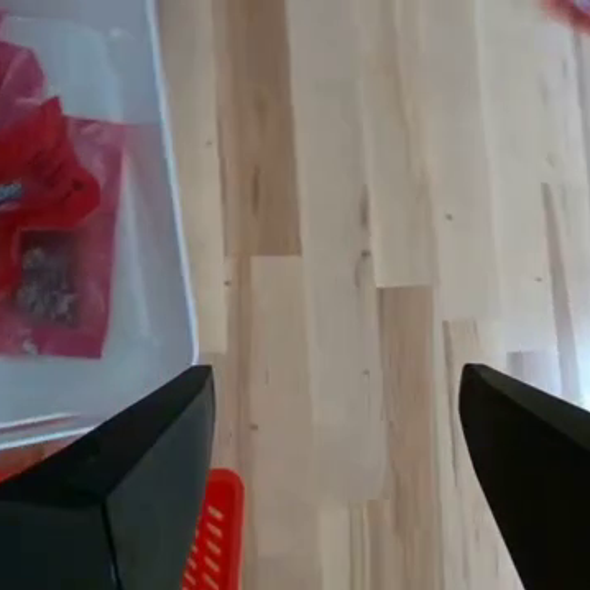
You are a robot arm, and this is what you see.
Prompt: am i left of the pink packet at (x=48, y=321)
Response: no

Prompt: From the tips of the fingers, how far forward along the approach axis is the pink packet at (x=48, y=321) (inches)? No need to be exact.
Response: Approximately 5 in.

